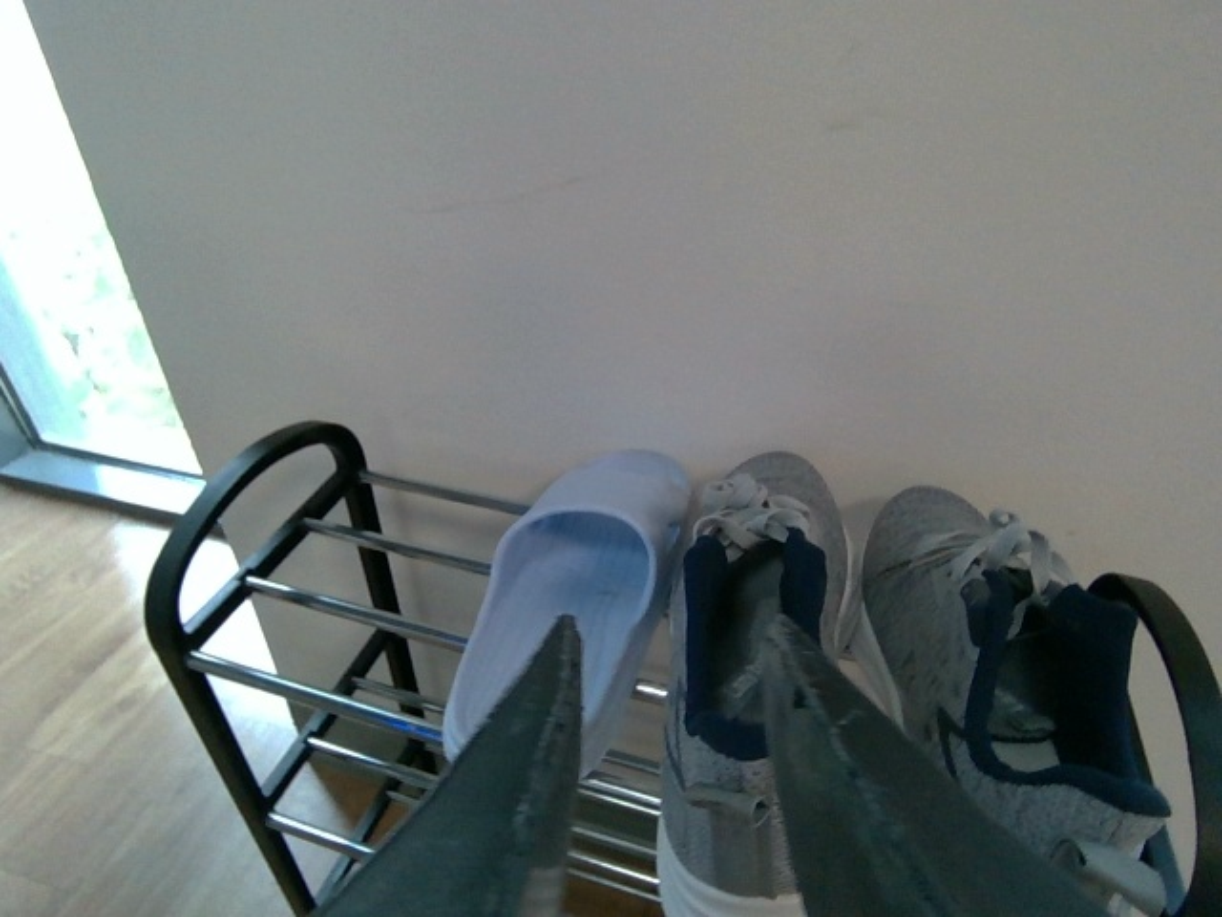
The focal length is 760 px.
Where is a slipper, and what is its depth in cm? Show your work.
Location: (587, 554)
Edge pixels: (489, 585), (650, 637)
Size in pixels = √((650 − 489)² + (637 − 585)²) = 169 px
True size ≈ 9.2 cm
Depth = focal length × true size / size in pixels = 760 × 9.2 / 169 = 41.4 cm
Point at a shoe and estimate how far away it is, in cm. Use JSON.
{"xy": [766, 554], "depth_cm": 33.5}
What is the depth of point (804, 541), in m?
0.305
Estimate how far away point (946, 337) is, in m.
0.394
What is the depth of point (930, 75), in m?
0.335
